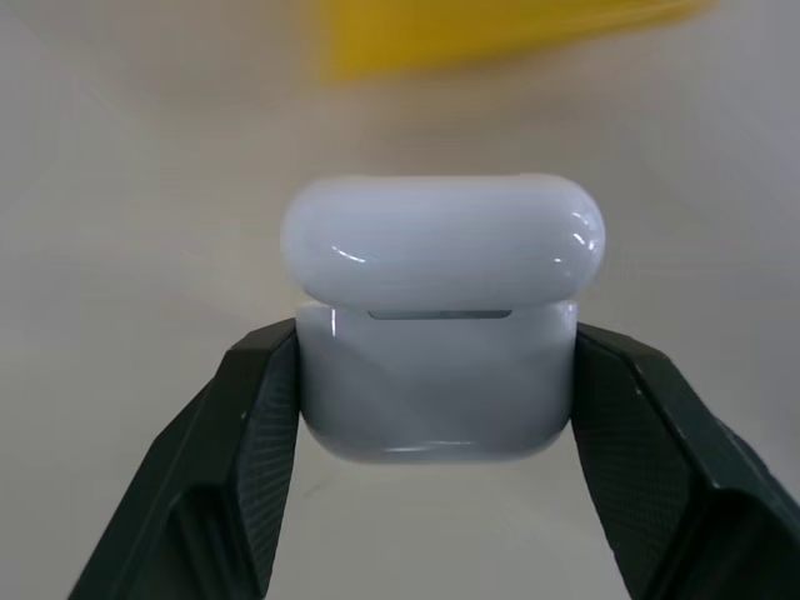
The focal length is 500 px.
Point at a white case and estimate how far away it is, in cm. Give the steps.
Pixel: (439, 325)
Edge pixels: (296, 321), (576, 317)
Size in the image = √((576 - 296)² + (321 - 317)²) = 280 px
Physical size ≈ 4.8 cm
Depth = focal length · physical size / size in the image = 500 · 4.8 / 280 = 8.6 cm
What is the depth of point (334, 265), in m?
0.075
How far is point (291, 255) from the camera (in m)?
0.077
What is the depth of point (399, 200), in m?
0.075
